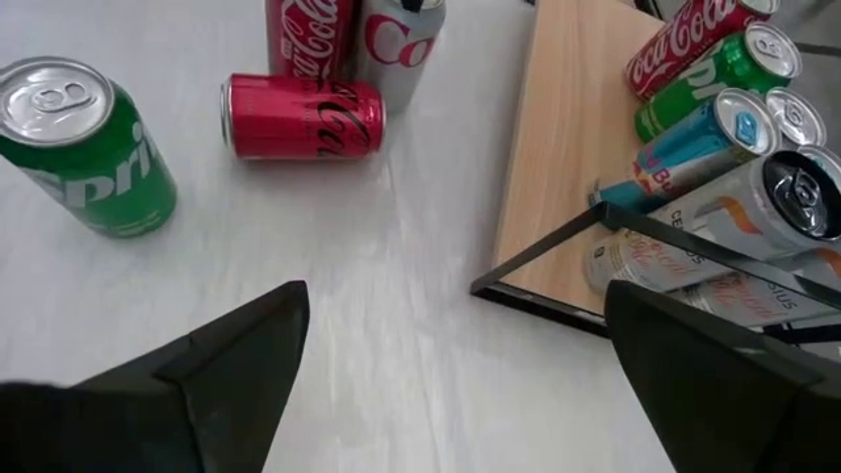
If I flick the green can located at (76, 142) sideways toward whichever left-or-right border of the image is closest, does it go left or right? Return JSON. Answer: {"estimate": "left"}
Would moving the gripper rightward in the image take it from the green can located at (76, 142) toward the red Coca-Cola can located at (293, 118)? Return JSON. Answer: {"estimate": "yes"}
